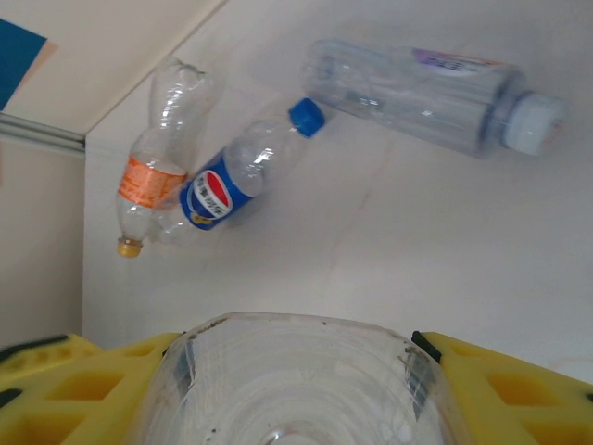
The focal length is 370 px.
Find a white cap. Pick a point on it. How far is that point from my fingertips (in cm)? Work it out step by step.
Where the fingertips would meet: pixel (299, 352), depth ≈ 9.4 cm
White cap: pixel (538, 115), depth ≈ 19.2 cm
Ahead = object depth − fingertip depth = 19.2 − 9.4 = 9.8 cm
Right of the fingertips ≈ 12.9 cm
Down from the fingertips ≈ -9.1 cm
Distance = √(ahead² + right² + down²) = √(9.8² + 12.9² + (-9.1)²) = 18.6 cm
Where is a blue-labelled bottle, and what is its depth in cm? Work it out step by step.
Location: (258, 158)
Edges: (218, 153), (256, 196)
Apparent size = √((256 − 218)² + (196 − 153)²) = 57 px
Physical size ≈ 5.5 cm
Depth = focal length × physical size / apparent size = 370 × 5.5 / 57 = 35.7 cm
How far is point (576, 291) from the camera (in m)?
0.20
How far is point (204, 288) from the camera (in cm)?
42.7
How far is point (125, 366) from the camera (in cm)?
7.2
